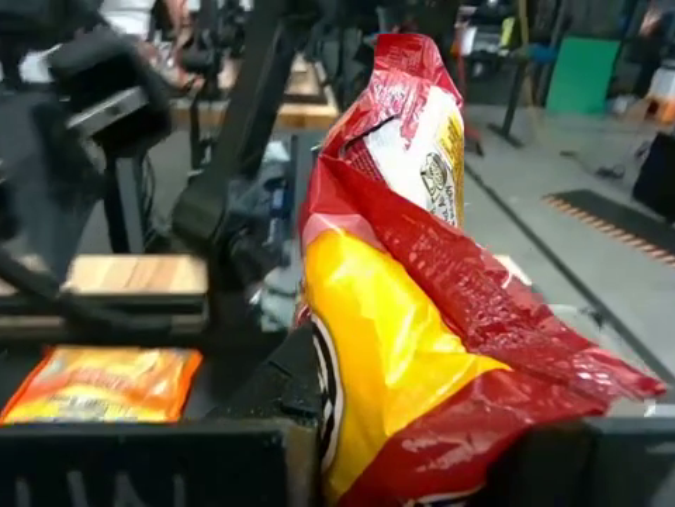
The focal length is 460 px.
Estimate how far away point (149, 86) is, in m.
0.21
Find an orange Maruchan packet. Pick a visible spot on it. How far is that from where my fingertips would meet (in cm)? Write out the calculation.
Where the fingertips would meet: at (371, 328), depth ≈ 10.9 cm
Orange Maruchan packet: at (93, 385), depth ≈ 38.6 cm
Forward = object depth - fingertip depth = 38.6 - 10.9 = 27.7 cm
Right of the fingertips ≈ -20.8 cm
Down from the fingertips ≈ 9.6 cm
Distance = sqrt(forward^2 + right^2 + down^2) = sqrt(27.7^2 + (-20.8)^2 + 9.6^2) = 35.9 cm
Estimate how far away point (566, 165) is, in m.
3.60
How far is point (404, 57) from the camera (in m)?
0.12
